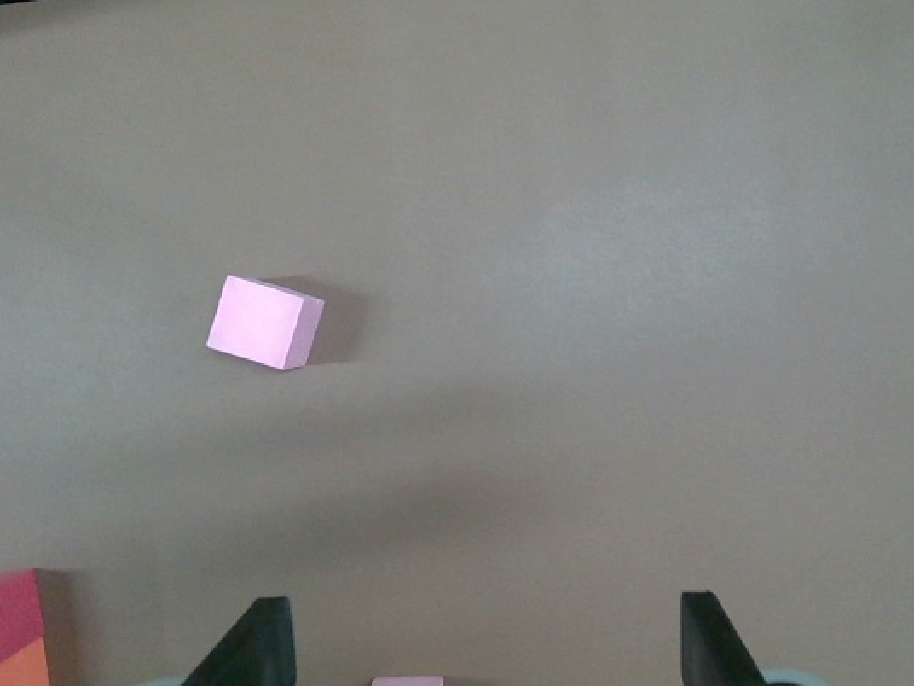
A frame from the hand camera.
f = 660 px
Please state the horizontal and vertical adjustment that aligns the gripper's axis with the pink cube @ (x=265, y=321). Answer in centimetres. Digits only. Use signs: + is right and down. -19.4, -5.1
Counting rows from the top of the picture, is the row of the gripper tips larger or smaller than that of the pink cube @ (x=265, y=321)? larger
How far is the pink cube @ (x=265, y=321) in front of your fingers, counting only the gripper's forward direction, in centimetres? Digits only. 35.9
